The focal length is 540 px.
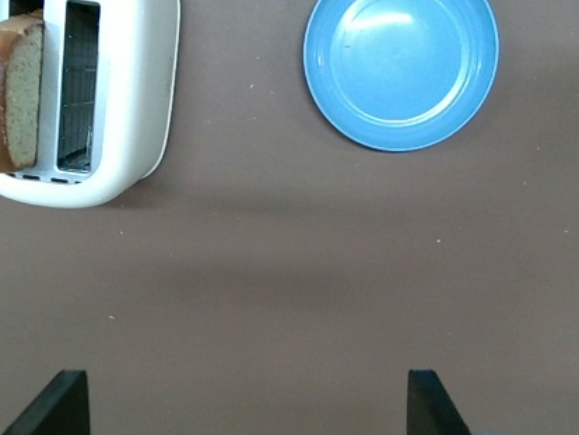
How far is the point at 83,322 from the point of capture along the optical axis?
2.041ft

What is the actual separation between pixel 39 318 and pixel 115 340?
3.47 inches

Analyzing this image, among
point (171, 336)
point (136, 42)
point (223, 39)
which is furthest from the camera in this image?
point (171, 336)

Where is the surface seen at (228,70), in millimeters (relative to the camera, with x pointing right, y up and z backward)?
(-64, 153, -555)

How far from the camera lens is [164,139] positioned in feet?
1.807

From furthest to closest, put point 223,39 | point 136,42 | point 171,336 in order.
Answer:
1. point 171,336
2. point 223,39
3. point 136,42

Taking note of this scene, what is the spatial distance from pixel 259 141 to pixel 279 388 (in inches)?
11.55

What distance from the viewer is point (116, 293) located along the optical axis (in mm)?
615

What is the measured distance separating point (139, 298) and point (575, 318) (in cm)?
51.0

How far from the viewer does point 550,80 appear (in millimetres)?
577

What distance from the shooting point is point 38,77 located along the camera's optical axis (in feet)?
1.278

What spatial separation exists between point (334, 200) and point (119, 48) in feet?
0.957

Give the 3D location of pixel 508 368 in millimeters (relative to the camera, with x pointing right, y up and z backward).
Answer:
(262, -180, -665)

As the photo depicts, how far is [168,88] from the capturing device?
1.711 feet

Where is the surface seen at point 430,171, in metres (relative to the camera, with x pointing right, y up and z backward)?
(0.154, 0.051, -0.596)

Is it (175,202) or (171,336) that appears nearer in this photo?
(175,202)

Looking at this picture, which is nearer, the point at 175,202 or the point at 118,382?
the point at 175,202

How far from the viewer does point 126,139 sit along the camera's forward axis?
0.414 m

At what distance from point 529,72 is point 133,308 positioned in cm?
50.8

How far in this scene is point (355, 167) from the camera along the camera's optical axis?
23.23 inches

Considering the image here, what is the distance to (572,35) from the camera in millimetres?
565

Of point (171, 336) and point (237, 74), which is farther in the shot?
point (171, 336)

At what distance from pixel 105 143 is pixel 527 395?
57.5 centimetres
